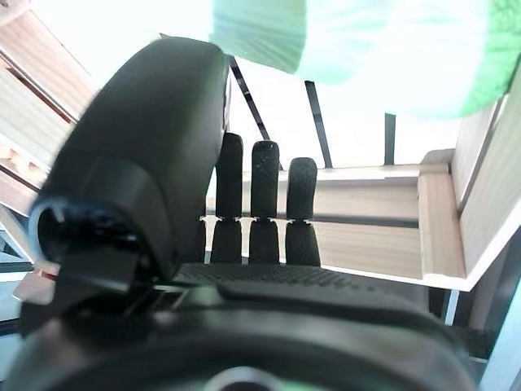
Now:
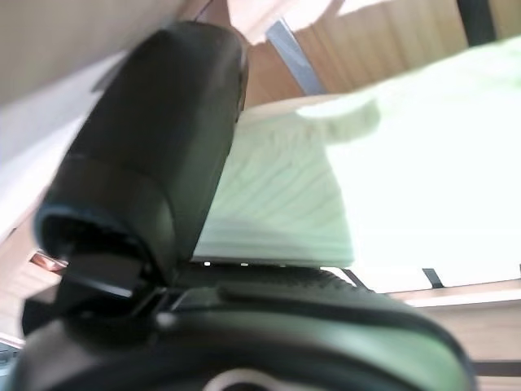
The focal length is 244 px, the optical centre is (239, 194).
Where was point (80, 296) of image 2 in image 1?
on the gripper
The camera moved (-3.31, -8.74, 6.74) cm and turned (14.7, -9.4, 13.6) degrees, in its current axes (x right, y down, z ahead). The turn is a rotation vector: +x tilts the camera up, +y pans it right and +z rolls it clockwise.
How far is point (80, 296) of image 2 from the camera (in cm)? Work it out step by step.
Match in image 1: it moves with the camera, so can't triangulate
Estimated depth ≈ 5.0 cm
